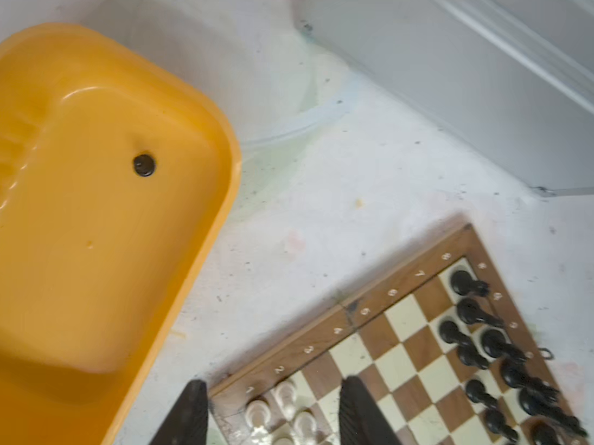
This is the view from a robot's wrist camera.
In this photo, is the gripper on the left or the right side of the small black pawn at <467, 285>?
left
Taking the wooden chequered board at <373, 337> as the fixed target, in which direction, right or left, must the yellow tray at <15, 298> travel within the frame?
right
